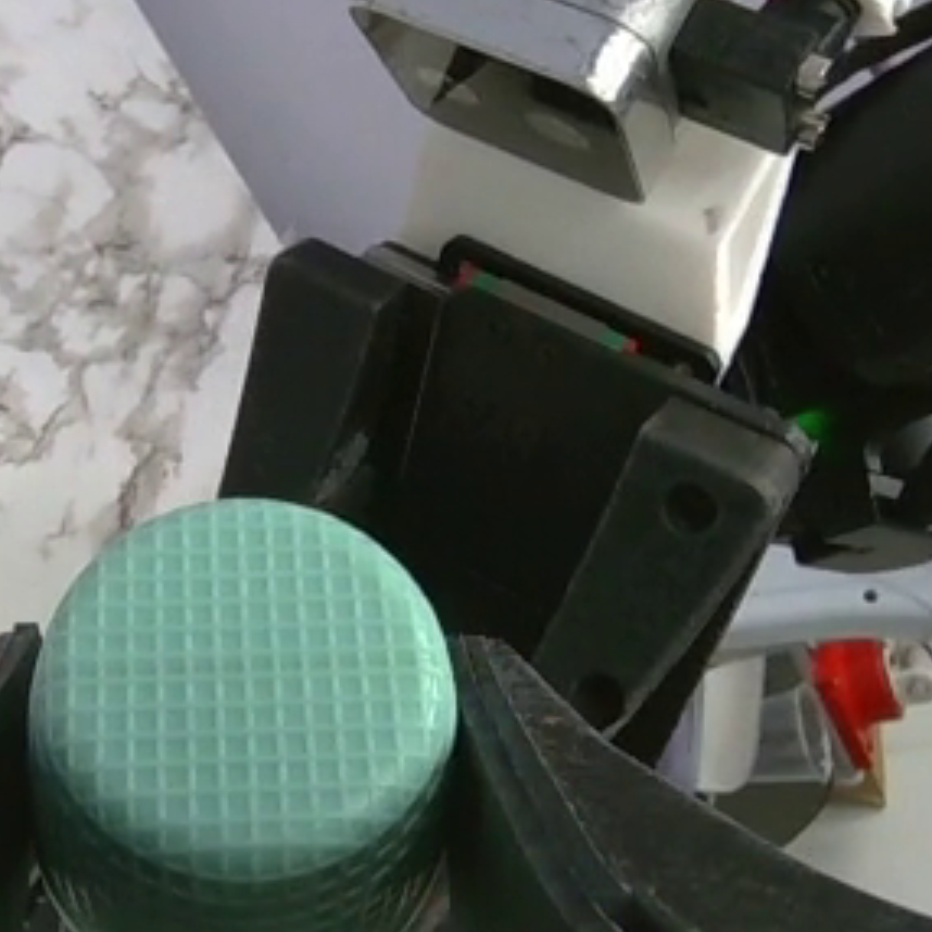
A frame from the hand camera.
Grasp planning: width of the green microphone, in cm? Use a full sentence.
Width-wise, the green microphone comes in at 4.5 centimetres.

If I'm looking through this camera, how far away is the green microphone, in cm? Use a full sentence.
From the viewpoint of this photo, the green microphone is 11.8 centimetres away.

